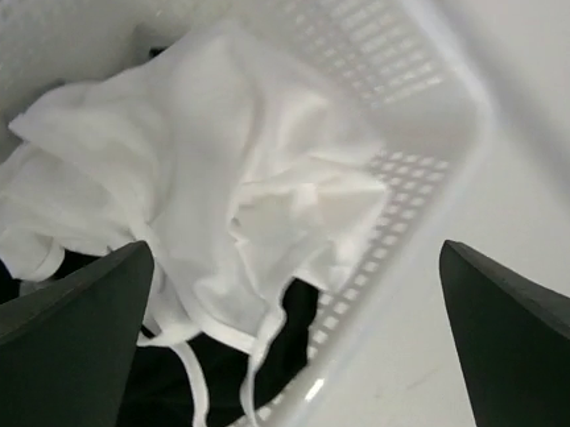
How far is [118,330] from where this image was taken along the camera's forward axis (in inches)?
5.00

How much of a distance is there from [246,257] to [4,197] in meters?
0.108

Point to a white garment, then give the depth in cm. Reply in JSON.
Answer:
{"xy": [205, 170], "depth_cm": 22.4}

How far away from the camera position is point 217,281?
0.237 meters

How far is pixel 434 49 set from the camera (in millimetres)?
316

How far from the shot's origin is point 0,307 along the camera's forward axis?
98 millimetres

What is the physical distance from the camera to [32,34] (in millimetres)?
283

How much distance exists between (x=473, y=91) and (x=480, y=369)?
0.247 metres

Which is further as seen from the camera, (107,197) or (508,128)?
(508,128)

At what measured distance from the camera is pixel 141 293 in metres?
0.144

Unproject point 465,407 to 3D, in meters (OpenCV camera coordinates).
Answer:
(0.166, 0.179, 0.476)

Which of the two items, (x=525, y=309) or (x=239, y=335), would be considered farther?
(x=239, y=335)

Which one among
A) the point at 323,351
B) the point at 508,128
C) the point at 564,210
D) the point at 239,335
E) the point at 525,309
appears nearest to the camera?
the point at 525,309

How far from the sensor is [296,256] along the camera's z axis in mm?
241

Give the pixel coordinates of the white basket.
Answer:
[381, 233]

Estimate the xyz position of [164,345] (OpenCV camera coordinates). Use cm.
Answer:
(-5.5, 6.1, 24.1)

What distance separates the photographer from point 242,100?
0.222 metres

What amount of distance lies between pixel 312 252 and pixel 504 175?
0.309m

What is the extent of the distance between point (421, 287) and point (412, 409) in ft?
0.347
